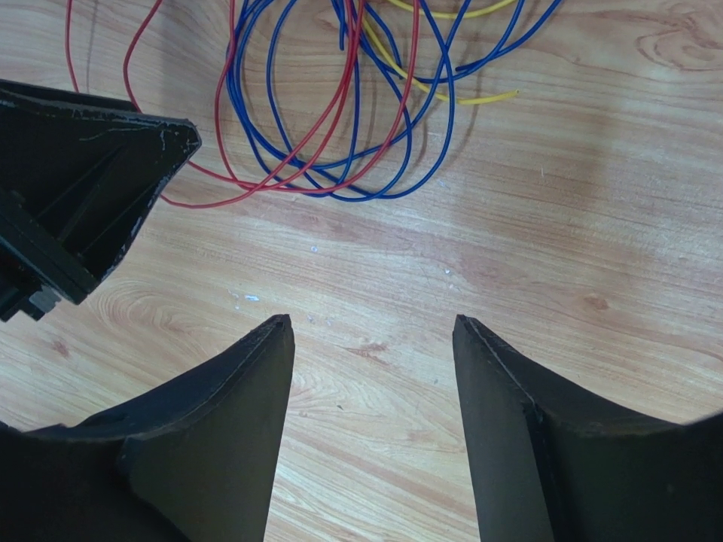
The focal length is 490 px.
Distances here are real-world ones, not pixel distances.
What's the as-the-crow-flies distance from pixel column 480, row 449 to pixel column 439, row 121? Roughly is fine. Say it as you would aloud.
fourteen centimetres
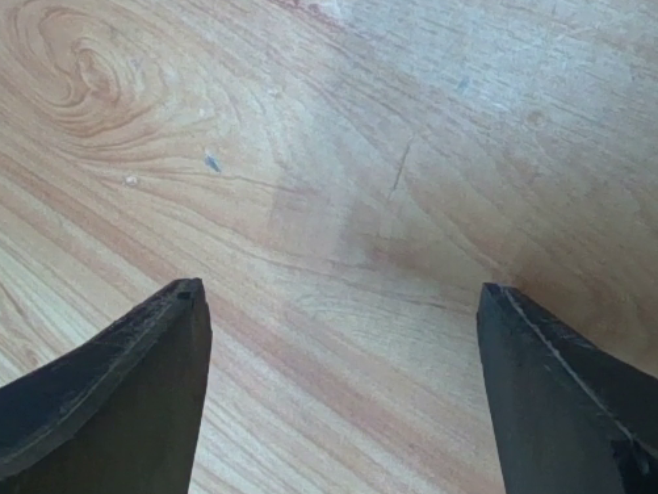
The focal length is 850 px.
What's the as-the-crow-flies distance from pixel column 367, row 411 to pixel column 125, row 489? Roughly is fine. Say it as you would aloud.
nine centimetres
